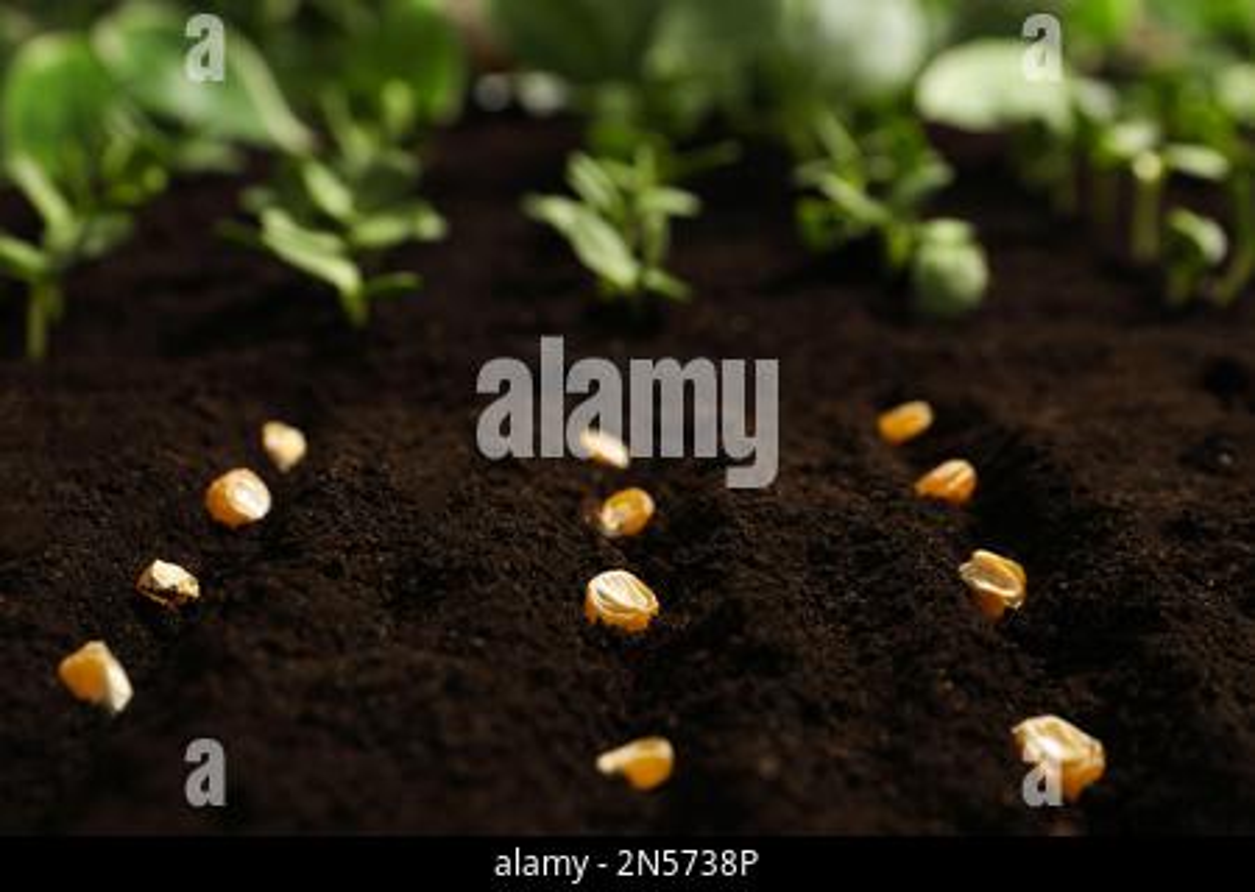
**Question:** The plant stem @ <1147, 207> — real length? Tell me briefly.
**Answer:** Around 2.8 cm, longest side.

**Question:** Give me the width of the green leaf @ <991, 90>, please. Tell me briefly.
**Answer:** 2.3 cm or so.

**Question:** Tell me the distance from the viewpoint to the plant stem @ <1147, 207>. Tell me briefly.
**Answer:** The camera is 65.4 cm from the plant stem @ <1147, 207>.

